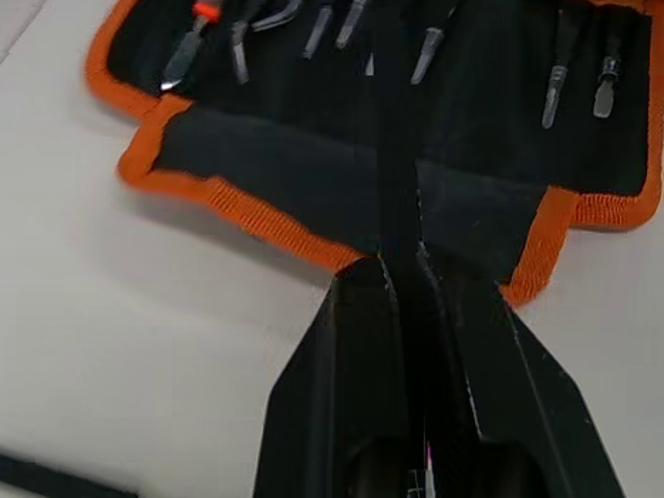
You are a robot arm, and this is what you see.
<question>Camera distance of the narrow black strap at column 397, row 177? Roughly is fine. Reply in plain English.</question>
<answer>I'd estimate 11 cm.</answer>
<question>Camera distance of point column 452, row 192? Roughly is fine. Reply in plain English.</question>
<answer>I'd estimate 17 cm.</answer>
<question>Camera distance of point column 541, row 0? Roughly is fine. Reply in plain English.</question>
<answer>I'd estimate 20 cm.</answer>
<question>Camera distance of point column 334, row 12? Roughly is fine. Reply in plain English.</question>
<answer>I'd estimate 22 cm.</answer>
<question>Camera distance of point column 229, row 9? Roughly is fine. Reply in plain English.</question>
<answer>I'd estimate 22 cm.</answer>
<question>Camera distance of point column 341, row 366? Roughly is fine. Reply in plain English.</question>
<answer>I'd estimate 6 cm.</answer>
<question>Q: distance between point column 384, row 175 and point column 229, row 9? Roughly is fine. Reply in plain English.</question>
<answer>That's roughly 15 cm.</answer>
